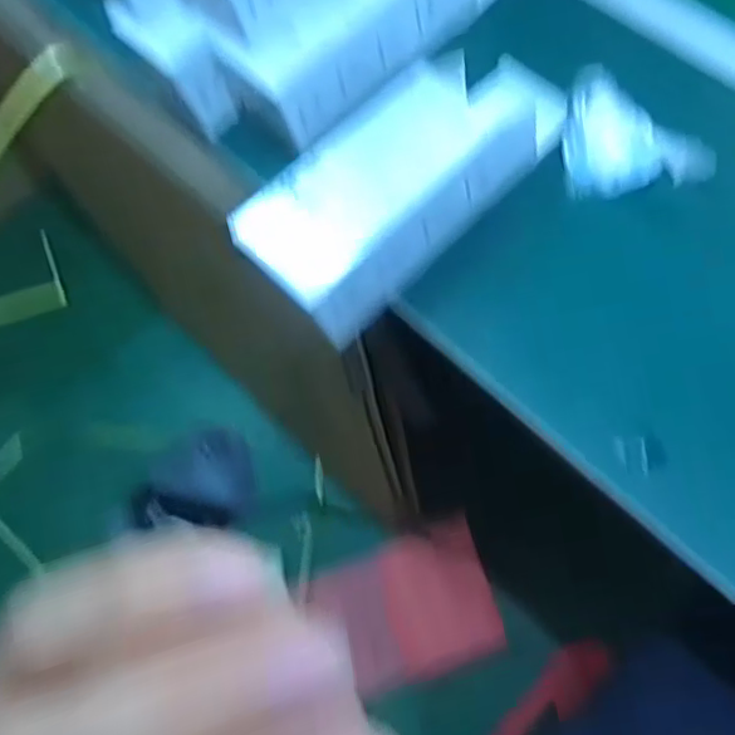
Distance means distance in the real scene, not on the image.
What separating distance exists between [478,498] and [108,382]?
0.725 metres

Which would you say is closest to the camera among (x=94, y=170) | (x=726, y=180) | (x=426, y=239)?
(x=426, y=239)

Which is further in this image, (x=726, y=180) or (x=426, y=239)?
(x=726, y=180)

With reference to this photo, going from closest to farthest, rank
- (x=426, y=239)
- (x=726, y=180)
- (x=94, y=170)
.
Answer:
(x=426, y=239) → (x=726, y=180) → (x=94, y=170)

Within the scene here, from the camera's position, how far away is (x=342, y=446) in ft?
4.178

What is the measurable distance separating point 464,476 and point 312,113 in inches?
27.97

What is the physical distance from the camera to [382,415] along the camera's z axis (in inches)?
43.53

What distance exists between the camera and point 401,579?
1.078m

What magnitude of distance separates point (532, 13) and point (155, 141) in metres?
0.327

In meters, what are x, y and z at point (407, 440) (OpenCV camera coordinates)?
(0.076, 0.111, 1.111)

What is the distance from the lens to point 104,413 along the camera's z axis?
1404 millimetres

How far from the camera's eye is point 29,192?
1.298 metres

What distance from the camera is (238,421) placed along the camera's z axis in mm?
1419

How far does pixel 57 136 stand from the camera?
1271 millimetres

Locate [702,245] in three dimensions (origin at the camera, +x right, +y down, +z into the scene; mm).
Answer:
(290, -106, 555)

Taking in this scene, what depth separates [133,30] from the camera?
1.696 ft

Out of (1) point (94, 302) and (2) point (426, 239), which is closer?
(2) point (426, 239)

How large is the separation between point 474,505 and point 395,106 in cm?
75.8

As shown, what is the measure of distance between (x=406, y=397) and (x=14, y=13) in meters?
0.668

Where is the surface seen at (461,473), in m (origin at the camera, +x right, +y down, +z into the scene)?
(0.159, 0.162, 1.094)

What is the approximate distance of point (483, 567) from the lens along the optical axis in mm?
1076

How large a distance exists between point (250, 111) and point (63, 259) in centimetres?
89.1
